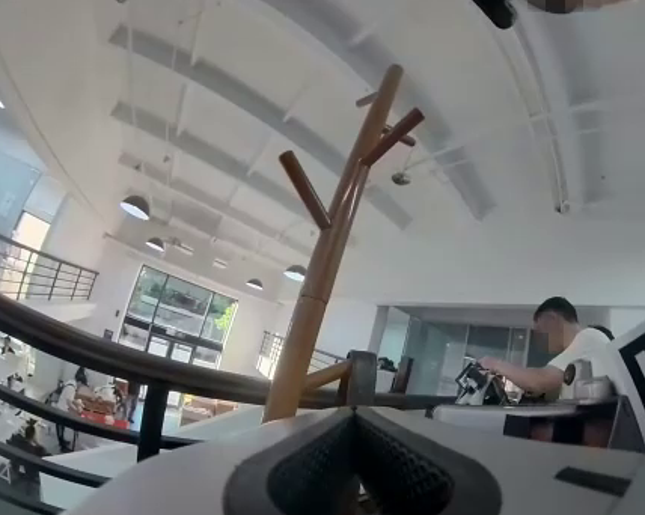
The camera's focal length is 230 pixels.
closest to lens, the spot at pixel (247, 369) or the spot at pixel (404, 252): the spot at pixel (404, 252)
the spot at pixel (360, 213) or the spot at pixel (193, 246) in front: the spot at pixel (360, 213)
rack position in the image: (330, 259)
